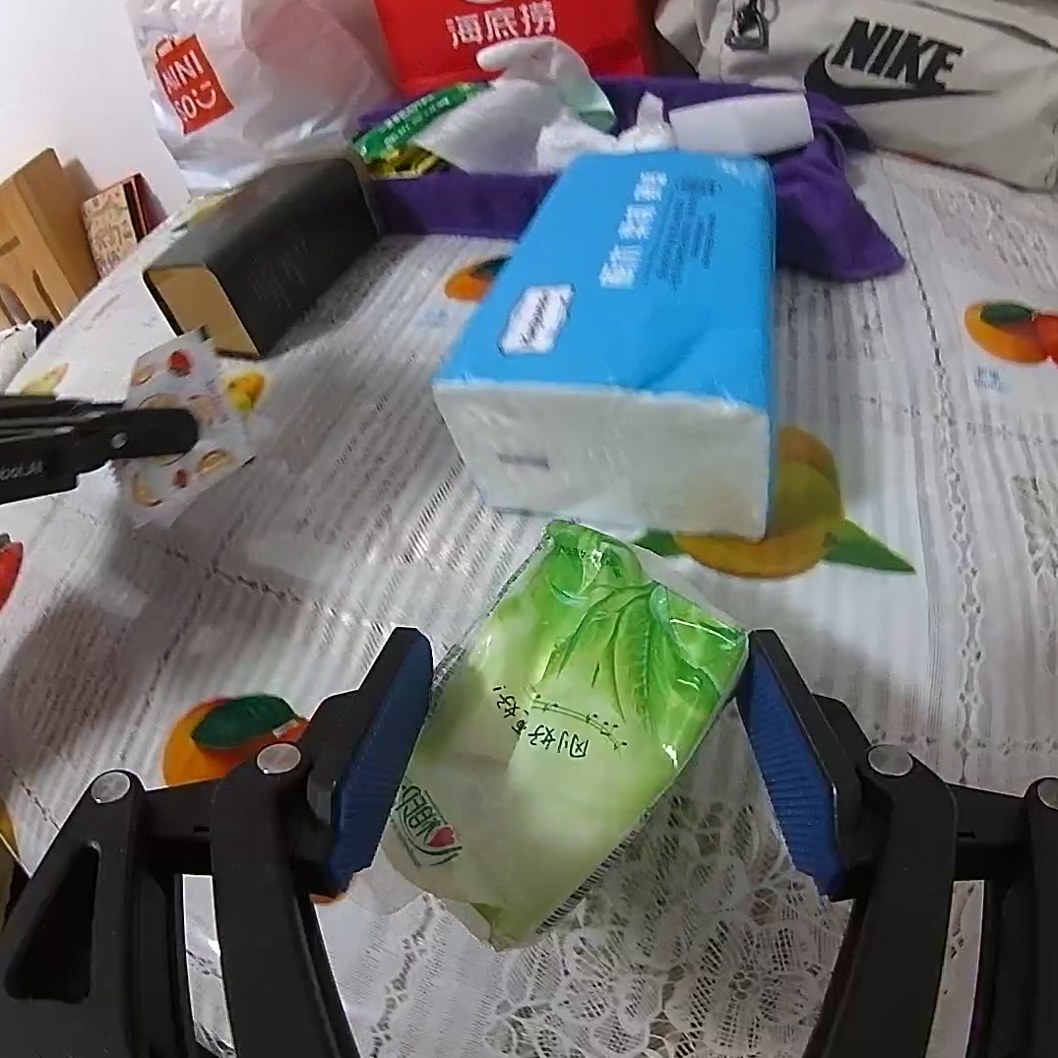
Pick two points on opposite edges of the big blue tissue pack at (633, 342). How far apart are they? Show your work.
Real span ≈ 8.5 cm
Edge pixels: (454, 342), (773, 342)
Span in the image = 773 - 454 = 319 px
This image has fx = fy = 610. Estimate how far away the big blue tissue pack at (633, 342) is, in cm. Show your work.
Distance = focal length · real span / span in the image = 610 · 8.5 / 319 = 16.3 cm
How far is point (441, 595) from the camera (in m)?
0.175
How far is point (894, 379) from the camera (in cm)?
20.8
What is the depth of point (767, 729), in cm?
9.4
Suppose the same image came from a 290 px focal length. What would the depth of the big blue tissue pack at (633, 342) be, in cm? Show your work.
Distance = focal length · real span / span in the image = 290 · 8.5 / 319 = 7.7 cm
